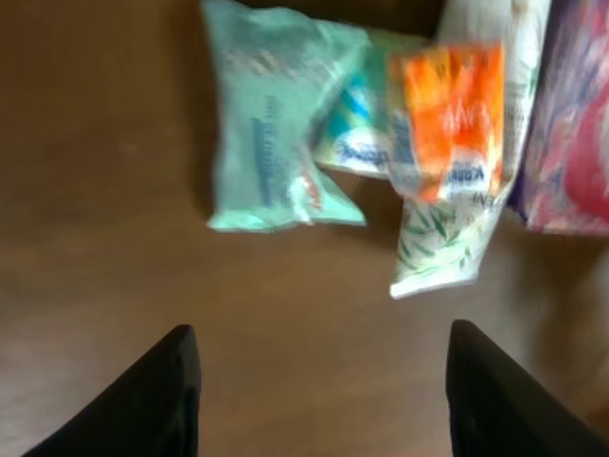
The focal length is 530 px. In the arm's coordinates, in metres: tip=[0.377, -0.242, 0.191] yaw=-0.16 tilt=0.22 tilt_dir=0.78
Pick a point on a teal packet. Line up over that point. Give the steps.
Teal packet: pixel (287, 56)
Going straight down, the gripper lands at: (279, 138)
Error right in the picture: about 0.004 m
Error up in the picture: about 0.038 m
Picture right, in the arm's axes = (cos(yaw), sin(yaw)) = (cos(-0.16), sin(-0.16)) = (0.987, -0.159)
Picture up, in the arm's axes = (-sin(yaw), cos(yaw)) = (0.159, 0.987)
Move = error right * picture right + error up * picture up = 0.004 * (0.987, -0.159) + 0.038 * (0.159, 0.987) = (0.010, 0.037) m
New position = tip + move = (0.377, -0.242) + (0.010, 0.037) = (0.387, -0.205) m
Distance to move = sqrt(0.010^2 + 0.037^2) = 0.038 m
Already lined up (within 0.02 m)? 0.038 >= 0.02, so no
